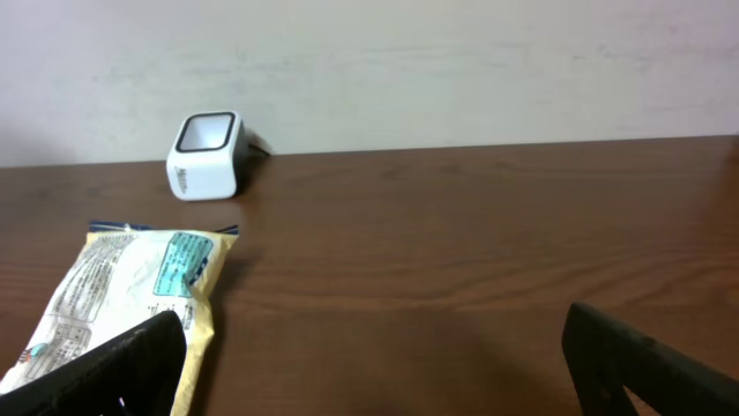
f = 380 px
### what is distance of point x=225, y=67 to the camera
55.3 centimeters.

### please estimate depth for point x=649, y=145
56.4 centimeters.

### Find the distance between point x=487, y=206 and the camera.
44.8 centimeters.

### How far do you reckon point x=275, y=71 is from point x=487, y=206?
36.0 centimeters.

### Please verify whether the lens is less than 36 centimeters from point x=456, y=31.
No.

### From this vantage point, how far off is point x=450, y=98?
56.6 centimeters.

